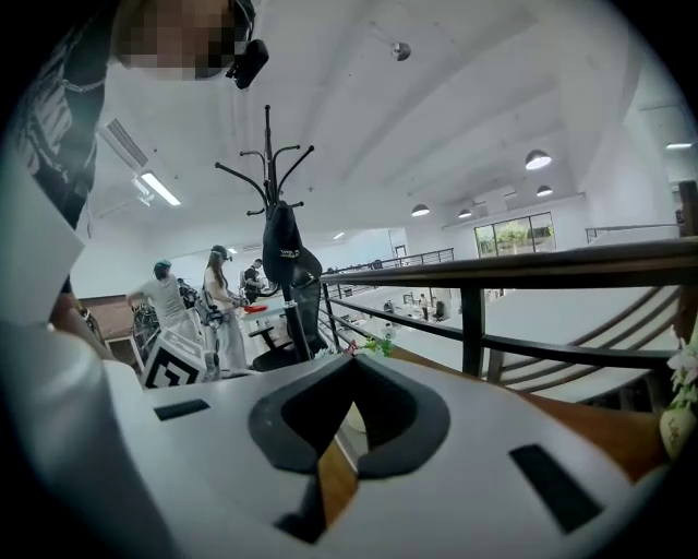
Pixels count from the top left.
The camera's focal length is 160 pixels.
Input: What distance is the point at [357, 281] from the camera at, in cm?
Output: 92.1 cm
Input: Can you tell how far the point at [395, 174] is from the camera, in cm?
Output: 400.0 cm
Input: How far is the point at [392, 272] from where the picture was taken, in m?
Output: 0.659 m
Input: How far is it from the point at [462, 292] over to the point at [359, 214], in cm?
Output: 445.2 cm
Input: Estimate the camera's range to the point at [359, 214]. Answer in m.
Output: 4.501 m
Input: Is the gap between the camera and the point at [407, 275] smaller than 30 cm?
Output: nope
